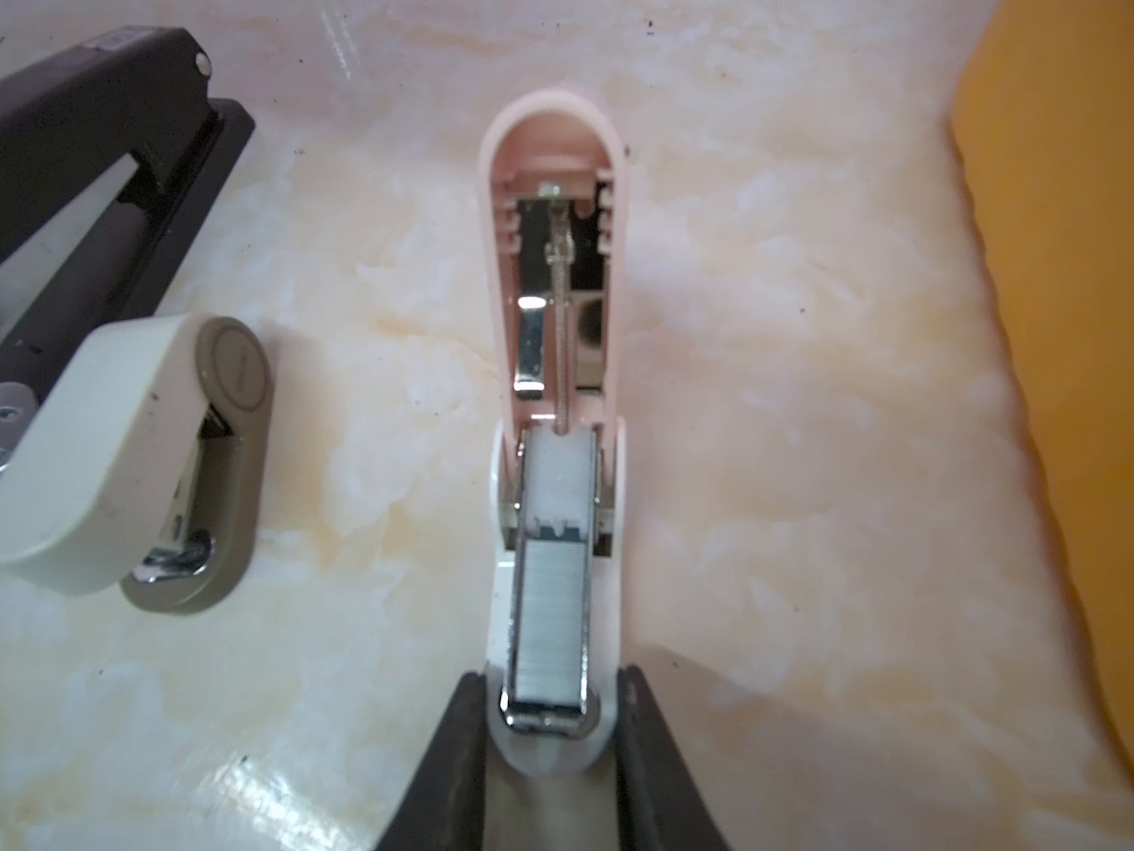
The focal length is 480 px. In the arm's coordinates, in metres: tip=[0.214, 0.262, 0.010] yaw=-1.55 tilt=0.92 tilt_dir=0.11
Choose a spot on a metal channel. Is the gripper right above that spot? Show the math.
Metal channel: pixel (518, 613)
Spot straight below the gripper: (540, 698)
Error right in the picture ≈ -0.003 m
Error up in the picture ≈ 0.013 m
Picture right, in the arm's axes = (cos(yaw), sin(yaw)) = (cos(-1.55), sin(-1.55)) = (0.021, -1.000)
Picture up, in the arm's axes = (-sin(yaw), cos(yaw)) = (1.000, 0.021)
Move = error right · picture right + error up · picture up = -0.003 · (0.021, -1.000) + 0.013 · (1.000, 0.021) = (0.013, 0.003) m
New position = tip + move = (0.214, 0.262) + (0.013, 0.003) = (0.227, 0.265) m
Length of the move = √(0.013² + 0.003²) = 0.013 m
Lined up (within 0.02 m)? 0.013 < 0.02, so yes
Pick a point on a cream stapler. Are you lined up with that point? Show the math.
Cream stapler: pixel (113, 456)
Spot straight below the gripper: (540, 698)
Error right in the picture ≈ -0.075 m
Error up in the picture ≈ 0.038 m
Picture right, in the arm's axes = (cos(yaw), sin(yaw)) = (cos(-1.55), sin(-1.55)) = (0.021, -1.000)
Picture up, in the arm's axes = (-sin(yaw), cos(yaw)) = (1.000, 0.021)
Move = error right · picture right + error up · picture up = -0.075 · (0.021, -1.000) + 0.038 · (1.000, 0.021) = (0.036, 0.076) m
New position = tip + move = (0.214, 0.262) + (0.036, 0.076) = (0.250, 0.338) m
Length of the move = √(0.036² + 0.076²) = 0.084 m
Lined up (within 0.02 m)? 0.084 ≥ 0.02, so no
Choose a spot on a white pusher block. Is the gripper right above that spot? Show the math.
White pusher block: pixel (558, 479)
Spot straight below the gripper: (540, 698)
Error right in the picture ≈ 0.006 m
Error up in the picture ≈ 0.036 m
Picture right, in the arm's axes = (cos(yaw), sin(yaw)) = (cos(-1.55), sin(-1.55)) = (0.021, -1.000)
Picture up, in the arm's axes = (-sin(yaw), cos(yaw)) = (1.000, 0.021)
Move = error right · picture right + error up · picture up = 0.006 · (0.021, -1.000) + 0.036 · (1.000, 0.021) = (0.036, -0.005) m
New position = tip + move = (0.214, 0.262) + (0.036, -0.005) = (0.250, 0.257) m
Length of the move = √(0.036² + (-0.005)²) = 0.036 m
Lined up (within 0.02 m)? 0.036 ≥ 0.02, so no
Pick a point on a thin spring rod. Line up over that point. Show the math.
Thin spring rod: pixel (561, 295)
Spot straight below the gripper: (540, 698)
Error right in the picture ≈ 0.008 m
Error up in the picture ≈ 0.058 m
Picture right, in the arm's axes = (cos(yaw), sin(yaw)) = (cos(-1.55), sin(-1.55)) = (0.021, -1.000)
Picture up, in the arm's axes = (-sin(yaw), cos(yaw)) = (1.000, 0.021)
Move = error right · picture right + error up · picture up = 0.008 · (0.021, -1.000) + 0.058 · (1.000, 0.021) = (0.058, -0.007) m
New position = tip + move = (0.214, 0.262) + (0.058, -0.007) = (0.272, 0.255) m
Length of the move = √(0.058² + (-0.007)²) = 0.058 m
Lined up before the move (within 0.02 m)? 0.058 ≥ 0.02, so no
